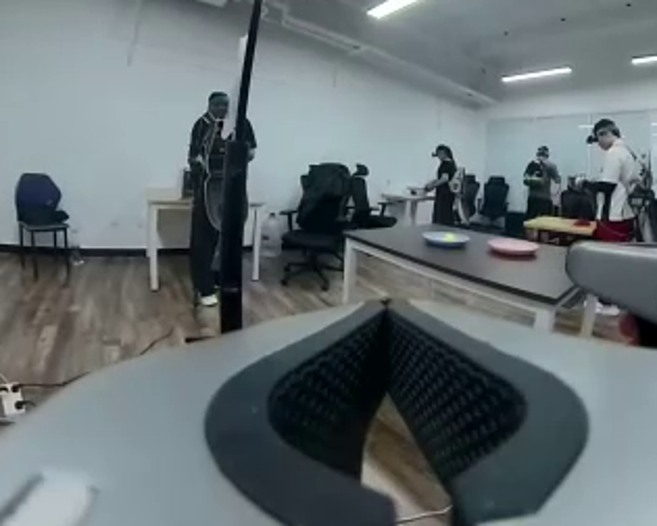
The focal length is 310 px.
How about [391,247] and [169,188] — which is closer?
[391,247]

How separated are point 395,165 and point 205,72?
9.966ft

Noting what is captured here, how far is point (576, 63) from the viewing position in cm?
361.3

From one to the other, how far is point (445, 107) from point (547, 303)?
5208 mm

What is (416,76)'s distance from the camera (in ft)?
14.515

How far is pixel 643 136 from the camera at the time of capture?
3118 millimetres

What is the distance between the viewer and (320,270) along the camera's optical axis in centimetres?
310.5

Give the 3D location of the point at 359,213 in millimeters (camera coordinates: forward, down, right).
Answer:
(4127, -629, 401)

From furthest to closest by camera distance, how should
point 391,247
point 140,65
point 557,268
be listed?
point 140,65 → point 391,247 → point 557,268

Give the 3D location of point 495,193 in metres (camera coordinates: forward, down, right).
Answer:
(5.219, -1.157, 3.071)

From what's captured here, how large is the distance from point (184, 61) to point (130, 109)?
0.763m

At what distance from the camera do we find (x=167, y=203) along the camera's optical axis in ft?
8.009

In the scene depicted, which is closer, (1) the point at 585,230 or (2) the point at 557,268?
(2) the point at 557,268

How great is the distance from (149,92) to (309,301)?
102.07 inches

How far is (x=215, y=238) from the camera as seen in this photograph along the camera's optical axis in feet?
7.774

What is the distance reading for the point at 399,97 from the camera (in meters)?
4.358

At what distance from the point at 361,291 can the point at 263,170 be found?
1851 millimetres

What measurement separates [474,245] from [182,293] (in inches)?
87.16

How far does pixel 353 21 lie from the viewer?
133.27 inches

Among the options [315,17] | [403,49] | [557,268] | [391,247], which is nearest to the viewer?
[557,268]

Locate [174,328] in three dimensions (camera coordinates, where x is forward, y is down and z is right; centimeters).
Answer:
(211.3, 46.1, -99.7)

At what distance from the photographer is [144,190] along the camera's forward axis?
3088 millimetres

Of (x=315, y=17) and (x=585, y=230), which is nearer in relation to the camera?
(x=585, y=230)
